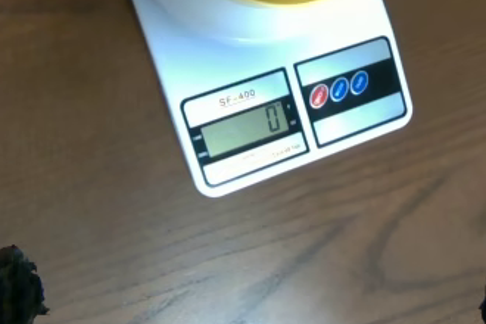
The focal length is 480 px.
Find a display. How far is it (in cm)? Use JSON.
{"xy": [251, 127], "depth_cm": 29.1}
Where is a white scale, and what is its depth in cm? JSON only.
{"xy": [283, 78], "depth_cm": 29.4}
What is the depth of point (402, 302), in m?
0.325
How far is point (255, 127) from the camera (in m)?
0.291
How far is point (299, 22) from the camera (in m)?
0.287
